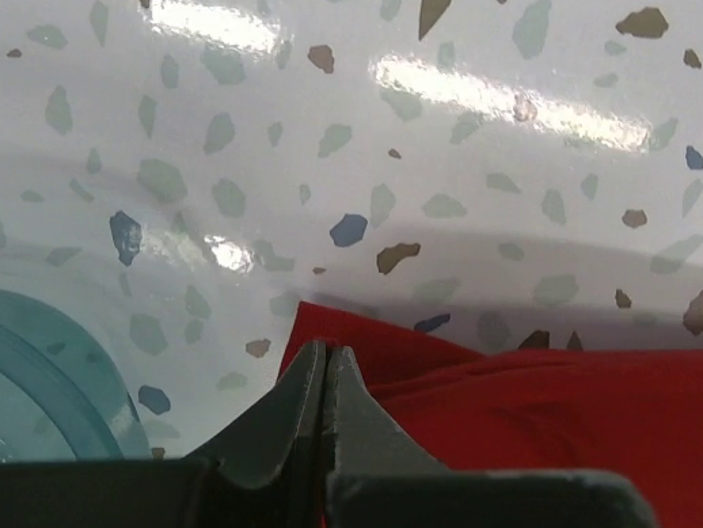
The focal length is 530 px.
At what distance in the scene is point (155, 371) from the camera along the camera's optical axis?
0.228 metres

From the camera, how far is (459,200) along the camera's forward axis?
0.688 feet

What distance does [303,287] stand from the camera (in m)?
0.219

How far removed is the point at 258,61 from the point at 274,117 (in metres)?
0.020

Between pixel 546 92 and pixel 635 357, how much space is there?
0.115 metres

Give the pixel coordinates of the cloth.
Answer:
(566, 439)

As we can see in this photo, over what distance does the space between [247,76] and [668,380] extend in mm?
209

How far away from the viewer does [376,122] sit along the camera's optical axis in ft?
0.658

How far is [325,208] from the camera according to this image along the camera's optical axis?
0.209 metres

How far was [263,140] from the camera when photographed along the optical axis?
0.201m

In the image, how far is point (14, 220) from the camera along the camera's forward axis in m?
0.208

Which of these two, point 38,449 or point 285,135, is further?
point 38,449

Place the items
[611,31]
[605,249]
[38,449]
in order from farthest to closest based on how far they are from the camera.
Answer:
[38,449], [605,249], [611,31]

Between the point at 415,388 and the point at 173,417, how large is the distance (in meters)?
0.109

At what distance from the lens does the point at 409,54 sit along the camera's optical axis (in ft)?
0.636

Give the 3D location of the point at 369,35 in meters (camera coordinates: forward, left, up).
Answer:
(0.192, -0.007, 0.083)

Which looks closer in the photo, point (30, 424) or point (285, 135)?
point (285, 135)

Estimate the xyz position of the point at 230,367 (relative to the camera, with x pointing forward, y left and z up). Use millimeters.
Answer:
(228, 52, -44)
